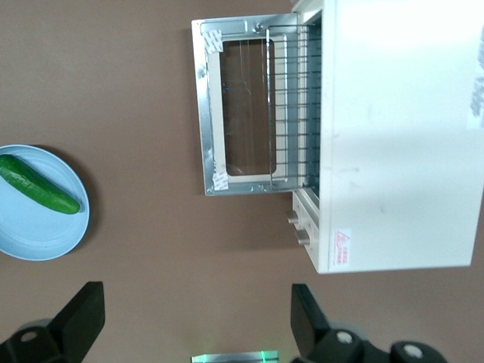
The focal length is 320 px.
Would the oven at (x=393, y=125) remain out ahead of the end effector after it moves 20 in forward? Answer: No.
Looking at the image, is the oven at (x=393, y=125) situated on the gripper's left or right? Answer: Right.
